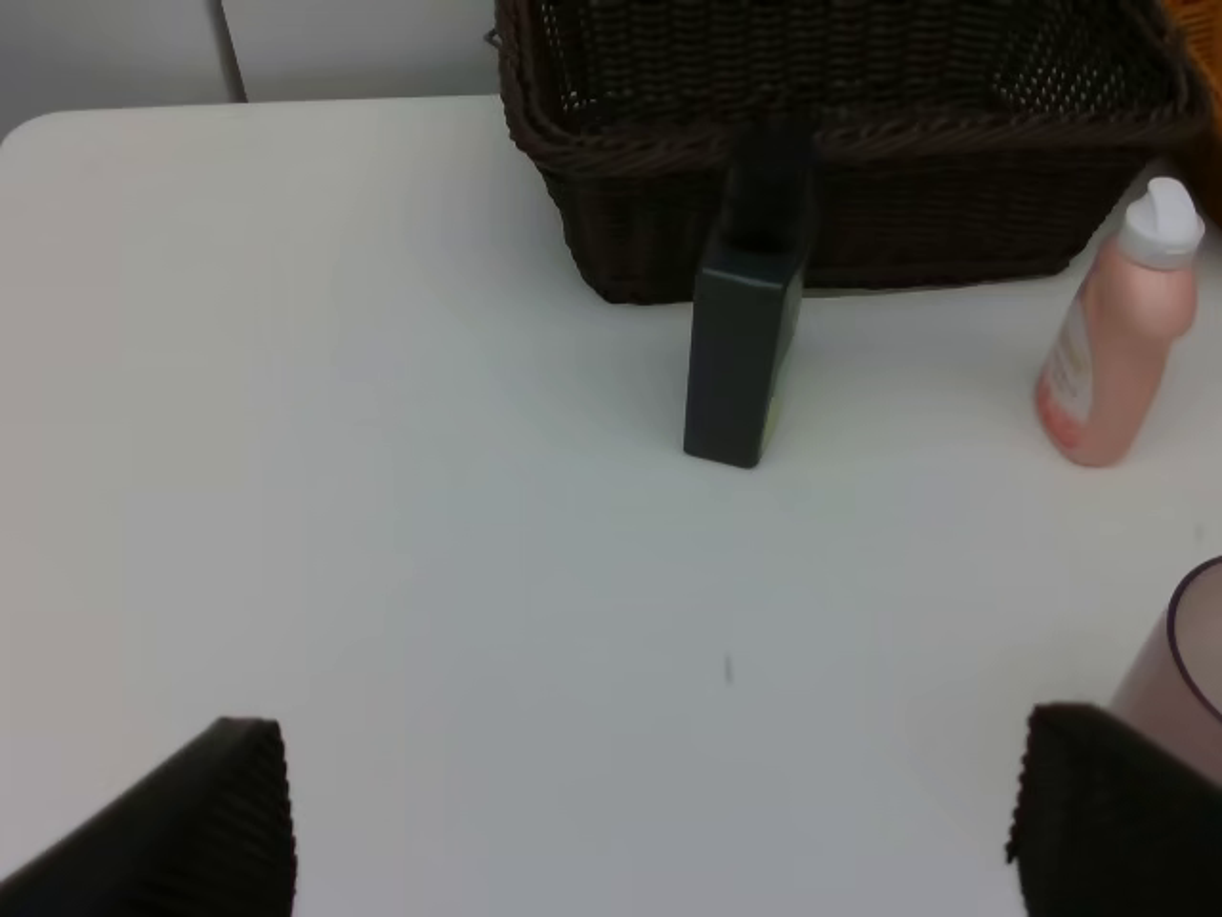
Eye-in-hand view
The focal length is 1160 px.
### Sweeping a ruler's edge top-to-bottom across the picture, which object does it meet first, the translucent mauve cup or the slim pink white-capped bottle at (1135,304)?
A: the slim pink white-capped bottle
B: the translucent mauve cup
A

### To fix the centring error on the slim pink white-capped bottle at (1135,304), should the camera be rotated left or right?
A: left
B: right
B

